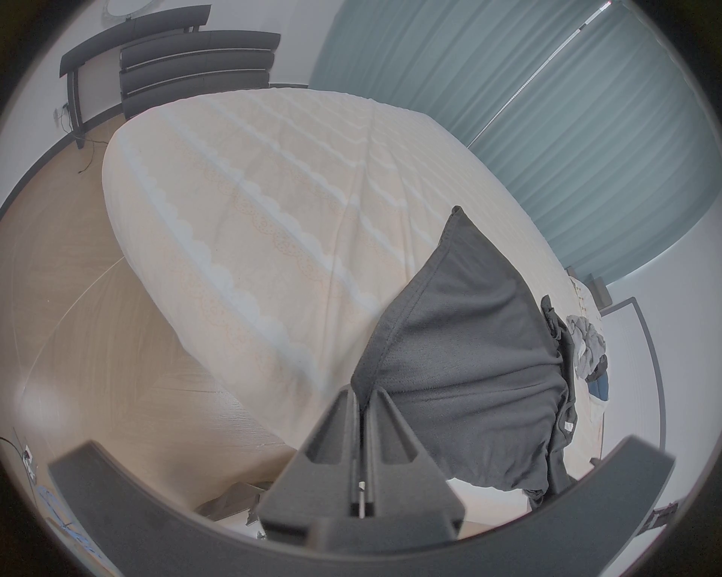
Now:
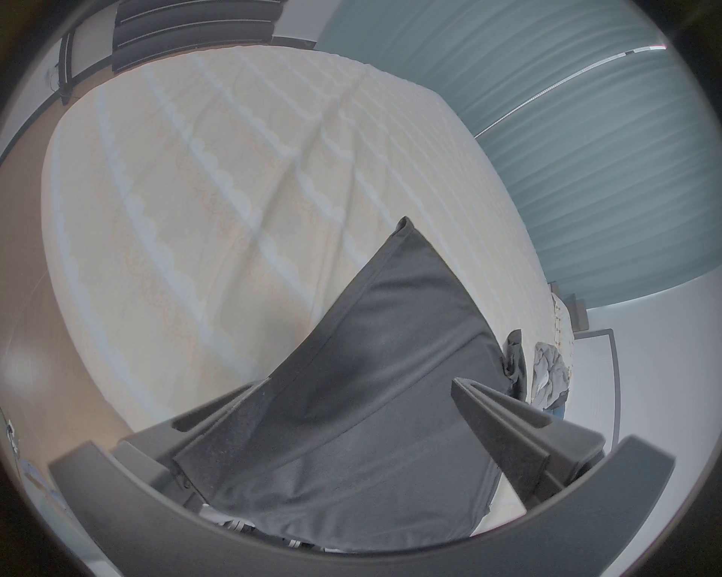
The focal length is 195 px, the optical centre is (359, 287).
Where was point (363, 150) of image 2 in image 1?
[399, 164]
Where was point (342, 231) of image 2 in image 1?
[408, 215]
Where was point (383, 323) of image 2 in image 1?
[453, 277]
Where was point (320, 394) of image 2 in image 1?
[428, 325]
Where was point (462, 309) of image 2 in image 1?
[501, 275]
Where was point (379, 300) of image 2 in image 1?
[445, 261]
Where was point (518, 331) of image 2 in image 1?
[548, 298]
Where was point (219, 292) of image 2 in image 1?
[341, 248]
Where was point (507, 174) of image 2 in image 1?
[503, 175]
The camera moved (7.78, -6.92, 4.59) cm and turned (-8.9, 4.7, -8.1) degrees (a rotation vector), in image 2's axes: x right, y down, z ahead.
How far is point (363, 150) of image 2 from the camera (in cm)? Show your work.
In image 1: (399, 164)
Lens distortion: too large to triangulate
Estimated depth ≈ 24.0 cm
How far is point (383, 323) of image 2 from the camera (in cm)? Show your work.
In image 1: (453, 277)
Lens distortion: small
Without the rotation = (453, 277) rotated by (8.9, -4.7, 8.1) degrees = (438, 259)
Parallax in y = 259 - 323 = -64 px
Pixels from centre = 259 - 287 = -28 px
Depth = (focal length * move down - pixels from centre * move ahead) / parallax = (195 * (-6.92) - (-28) * 4.59) / (-64) = (-1349.4 - (-128.52)) / (-64) = -1220.88 / (-64) = 19.1 cm
